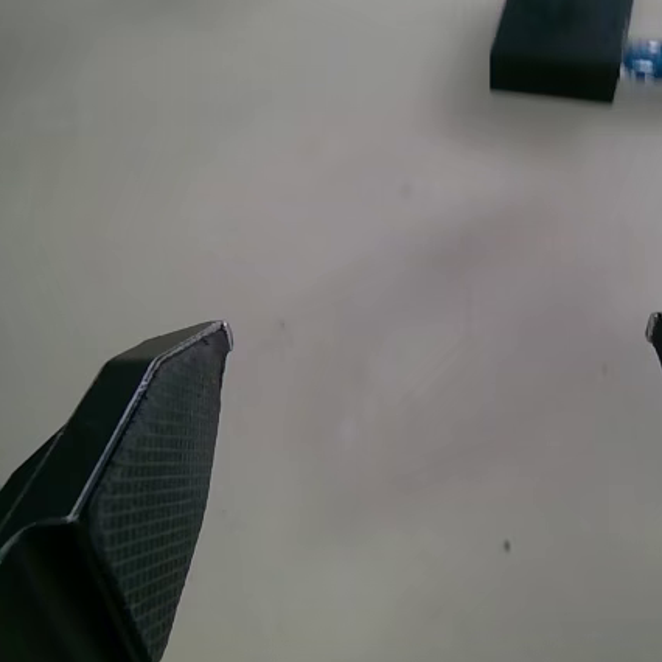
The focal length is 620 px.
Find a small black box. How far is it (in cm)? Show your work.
Position in the image: (560, 39)
Endpoints: (502, 11), (626, 31)
Size in pixels = √((626 - 502)² + (31 - 11)²) = 126 px
Actual size ≈ 4.3 cm
Distance = focal length × actual size / size in pixels = 620 × 4.3 / 126 = 21.2 cm
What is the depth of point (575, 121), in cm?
21.4
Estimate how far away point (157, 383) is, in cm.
7.3
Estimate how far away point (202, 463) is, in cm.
8.7
